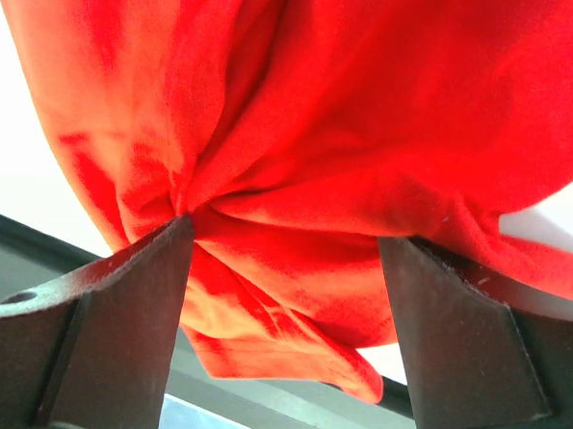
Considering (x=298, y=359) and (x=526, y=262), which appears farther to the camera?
(x=298, y=359)

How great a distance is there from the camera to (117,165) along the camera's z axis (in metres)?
0.15

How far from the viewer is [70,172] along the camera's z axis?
0.502 feet

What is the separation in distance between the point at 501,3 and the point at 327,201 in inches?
2.81

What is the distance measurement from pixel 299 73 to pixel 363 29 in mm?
21

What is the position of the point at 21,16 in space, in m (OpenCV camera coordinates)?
(-0.084, -0.062, 0.118)

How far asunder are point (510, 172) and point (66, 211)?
0.20m

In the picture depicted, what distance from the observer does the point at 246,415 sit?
10.38 inches

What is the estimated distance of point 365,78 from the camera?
0.365 ft

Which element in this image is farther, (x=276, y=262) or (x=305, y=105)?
(x=276, y=262)

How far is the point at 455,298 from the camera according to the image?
0.09 meters

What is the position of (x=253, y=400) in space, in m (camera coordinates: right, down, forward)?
(-0.022, 0.125, 0.251)

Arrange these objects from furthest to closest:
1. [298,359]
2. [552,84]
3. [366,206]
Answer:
[298,359] > [366,206] > [552,84]

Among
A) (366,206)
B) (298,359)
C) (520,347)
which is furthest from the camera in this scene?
(298,359)

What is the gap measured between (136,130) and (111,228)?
54 millimetres

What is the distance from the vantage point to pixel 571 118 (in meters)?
0.10

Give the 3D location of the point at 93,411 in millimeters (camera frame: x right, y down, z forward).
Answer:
(-40, 41, 77)

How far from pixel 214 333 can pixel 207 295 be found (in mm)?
37

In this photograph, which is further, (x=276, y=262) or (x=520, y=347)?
(x=276, y=262)

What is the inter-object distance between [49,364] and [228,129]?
0.09 metres

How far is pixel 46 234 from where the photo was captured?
211mm

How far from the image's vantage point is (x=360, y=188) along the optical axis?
0.13 meters

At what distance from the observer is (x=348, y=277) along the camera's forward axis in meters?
0.15
